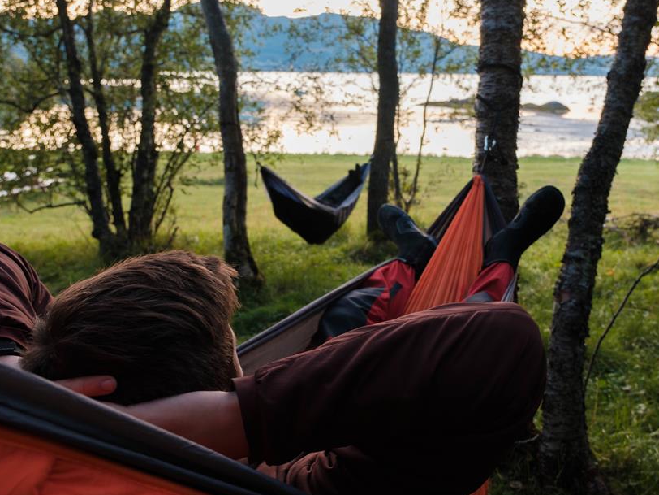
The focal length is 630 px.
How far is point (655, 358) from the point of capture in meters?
3.43

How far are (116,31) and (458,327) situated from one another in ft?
21.0

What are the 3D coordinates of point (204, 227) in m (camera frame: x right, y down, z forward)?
(-1.75, -0.29, 9.18)

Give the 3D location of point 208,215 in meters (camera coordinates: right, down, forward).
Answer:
(-2.13, -0.57, 11.56)

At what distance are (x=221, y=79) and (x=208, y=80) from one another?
7.52 ft

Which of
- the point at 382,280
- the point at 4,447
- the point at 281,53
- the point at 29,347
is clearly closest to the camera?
the point at 4,447

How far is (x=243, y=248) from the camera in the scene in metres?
5.06

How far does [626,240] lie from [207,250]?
4.54 metres

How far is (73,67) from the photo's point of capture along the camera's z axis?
5706 millimetres

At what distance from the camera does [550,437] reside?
220cm

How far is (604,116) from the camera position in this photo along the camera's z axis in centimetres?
206

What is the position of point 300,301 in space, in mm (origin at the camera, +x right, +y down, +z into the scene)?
(-207, 398, 4742)

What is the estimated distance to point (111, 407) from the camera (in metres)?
0.76

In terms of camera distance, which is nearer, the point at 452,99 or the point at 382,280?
the point at 382,280

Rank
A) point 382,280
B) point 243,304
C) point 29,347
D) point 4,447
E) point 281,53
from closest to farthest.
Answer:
point 4,447, point 29,347, point 382,280, point 243,304, point 281,53

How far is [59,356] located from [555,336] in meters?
1.73

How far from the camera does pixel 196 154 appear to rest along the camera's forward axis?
722cm

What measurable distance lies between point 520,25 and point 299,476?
1.94 metres

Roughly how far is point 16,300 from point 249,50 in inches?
262

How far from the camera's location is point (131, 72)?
22.1 feet

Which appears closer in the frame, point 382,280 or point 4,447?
point 4,447

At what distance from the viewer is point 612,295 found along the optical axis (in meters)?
4.57

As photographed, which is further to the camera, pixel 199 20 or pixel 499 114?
pixel 199 20
